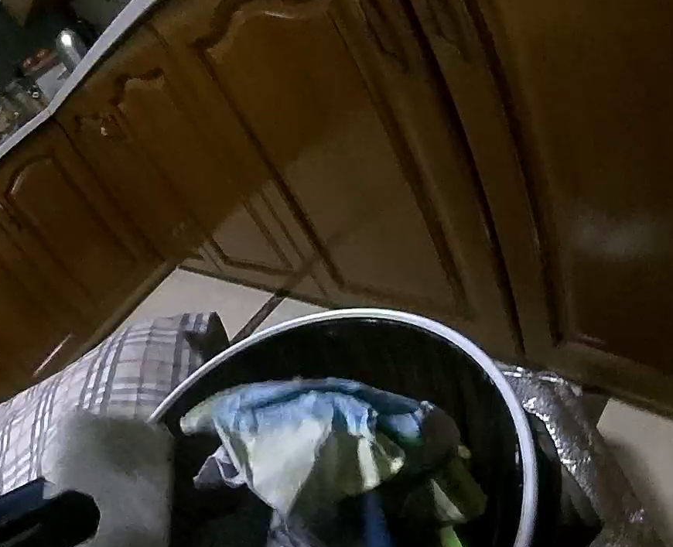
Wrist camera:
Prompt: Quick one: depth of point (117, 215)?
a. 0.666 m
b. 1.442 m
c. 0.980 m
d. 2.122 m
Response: b

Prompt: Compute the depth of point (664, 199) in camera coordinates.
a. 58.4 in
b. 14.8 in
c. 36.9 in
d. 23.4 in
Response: b

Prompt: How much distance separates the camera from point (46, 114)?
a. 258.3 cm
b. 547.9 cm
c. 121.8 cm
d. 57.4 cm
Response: c

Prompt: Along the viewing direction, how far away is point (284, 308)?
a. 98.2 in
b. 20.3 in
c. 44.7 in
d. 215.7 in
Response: c

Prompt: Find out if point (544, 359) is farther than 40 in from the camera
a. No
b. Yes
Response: a

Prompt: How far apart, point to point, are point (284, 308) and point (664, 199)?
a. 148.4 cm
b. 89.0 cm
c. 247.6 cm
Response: b

